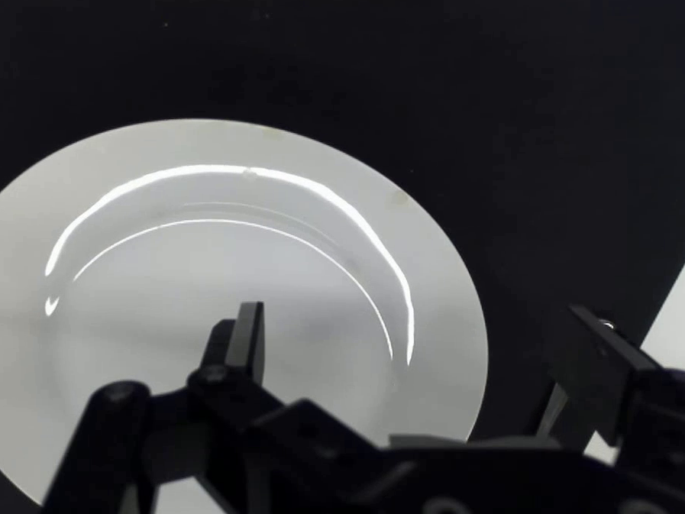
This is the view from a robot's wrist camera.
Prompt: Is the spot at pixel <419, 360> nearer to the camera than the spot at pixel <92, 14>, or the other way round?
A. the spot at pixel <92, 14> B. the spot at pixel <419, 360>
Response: A

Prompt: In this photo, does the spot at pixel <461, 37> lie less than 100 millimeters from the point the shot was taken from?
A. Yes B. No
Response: B

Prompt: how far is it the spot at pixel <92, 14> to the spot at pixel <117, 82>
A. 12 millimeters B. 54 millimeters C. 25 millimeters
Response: C

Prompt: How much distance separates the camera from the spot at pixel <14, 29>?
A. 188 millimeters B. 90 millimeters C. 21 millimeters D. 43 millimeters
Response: A

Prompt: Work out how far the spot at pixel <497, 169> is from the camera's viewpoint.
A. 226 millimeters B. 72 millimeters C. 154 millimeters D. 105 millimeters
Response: A

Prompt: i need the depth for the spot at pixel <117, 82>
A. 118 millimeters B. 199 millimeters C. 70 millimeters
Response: B

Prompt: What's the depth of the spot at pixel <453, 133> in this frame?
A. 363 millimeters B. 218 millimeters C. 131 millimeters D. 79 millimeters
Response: B

